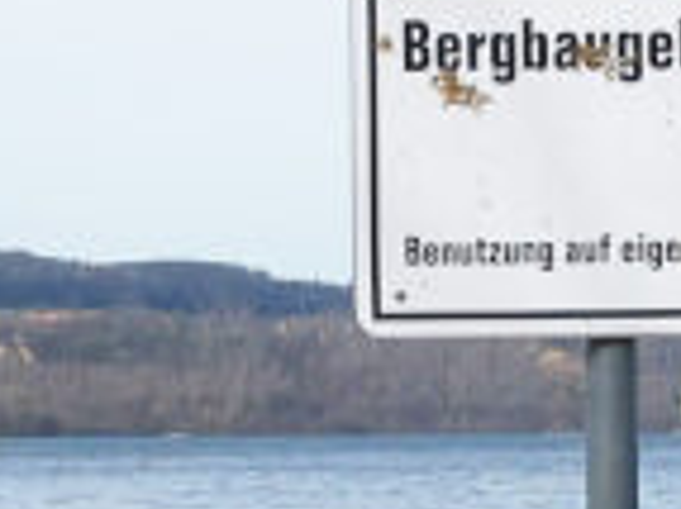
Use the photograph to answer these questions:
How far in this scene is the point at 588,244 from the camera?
5845mm

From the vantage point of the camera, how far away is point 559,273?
583 centimetres

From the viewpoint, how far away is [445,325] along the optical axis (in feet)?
19.1

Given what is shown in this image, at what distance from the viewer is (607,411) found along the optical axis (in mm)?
5747

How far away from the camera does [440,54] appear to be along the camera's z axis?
230 inches

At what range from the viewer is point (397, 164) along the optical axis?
5.86 m

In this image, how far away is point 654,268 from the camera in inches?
229

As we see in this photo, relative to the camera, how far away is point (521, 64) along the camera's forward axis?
5.86 metres

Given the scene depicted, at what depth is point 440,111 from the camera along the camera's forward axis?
5857 millimetres
